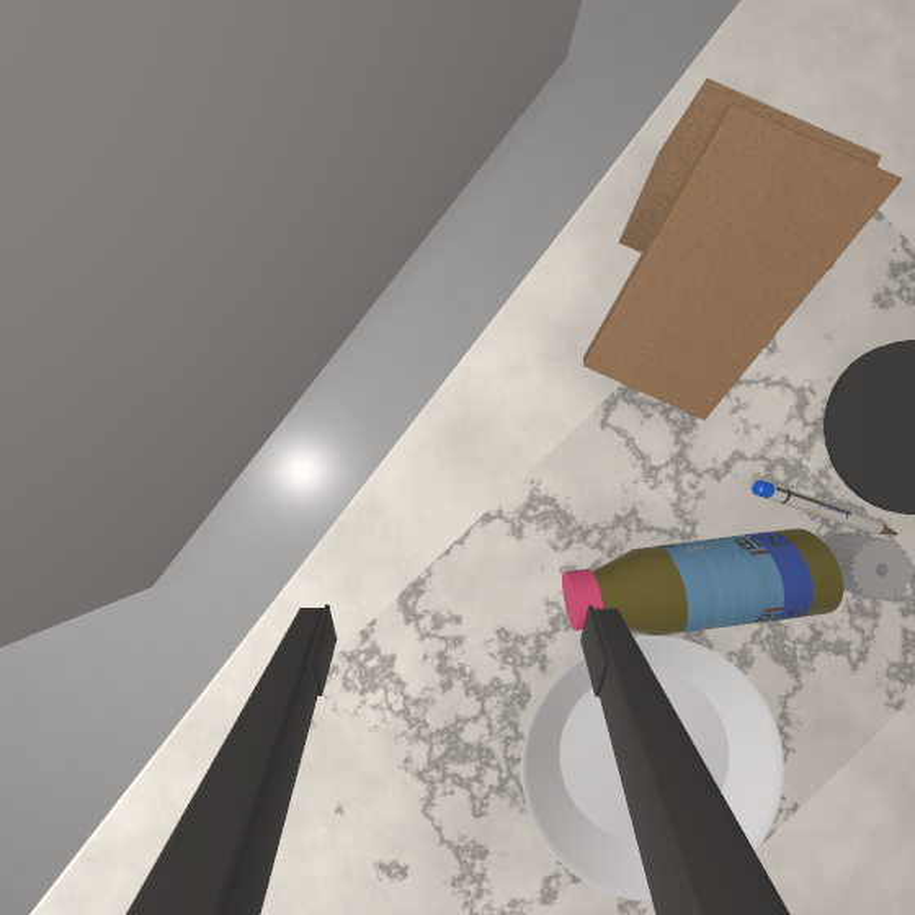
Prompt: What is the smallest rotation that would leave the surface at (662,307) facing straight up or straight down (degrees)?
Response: about 36°

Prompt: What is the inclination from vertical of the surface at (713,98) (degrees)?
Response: about 90°

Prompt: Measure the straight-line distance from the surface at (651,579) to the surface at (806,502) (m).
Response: about 0.112 metres

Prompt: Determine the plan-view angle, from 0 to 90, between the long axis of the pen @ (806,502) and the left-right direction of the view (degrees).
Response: about 19°

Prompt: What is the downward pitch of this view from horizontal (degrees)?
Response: about 89°

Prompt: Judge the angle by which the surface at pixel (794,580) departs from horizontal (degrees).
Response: about 8°

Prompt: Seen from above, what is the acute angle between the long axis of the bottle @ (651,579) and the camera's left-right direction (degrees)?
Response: about 7°

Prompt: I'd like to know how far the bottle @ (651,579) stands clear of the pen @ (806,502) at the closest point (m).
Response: about 0.016 metres

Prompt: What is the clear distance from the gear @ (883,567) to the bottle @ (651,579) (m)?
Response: about 0.021 metres

